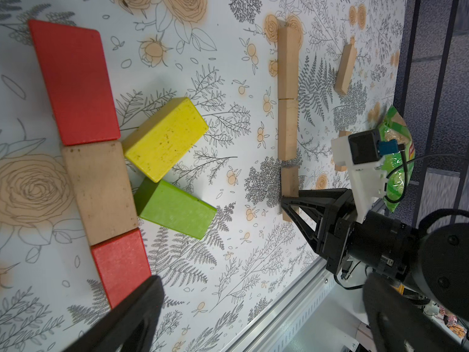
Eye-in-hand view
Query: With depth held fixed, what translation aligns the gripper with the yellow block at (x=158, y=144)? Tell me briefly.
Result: Roughly 7.3 centimeters left and 3.5 centimeters up.
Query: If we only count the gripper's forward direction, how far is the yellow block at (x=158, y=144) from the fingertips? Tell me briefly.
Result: Looks like 7.5 centimeters.
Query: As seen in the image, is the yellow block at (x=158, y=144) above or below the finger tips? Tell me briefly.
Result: In the image, the yellow block at (x=158, y=144) is above the finger tips.
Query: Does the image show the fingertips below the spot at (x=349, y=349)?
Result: No.
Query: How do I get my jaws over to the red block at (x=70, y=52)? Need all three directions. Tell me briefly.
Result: Head 10.1 centimeters left, 8.9 centimeters up and 6.1 centimeters forward.
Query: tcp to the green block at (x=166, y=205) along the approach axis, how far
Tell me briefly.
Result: That'd be 6.7 centimeters.
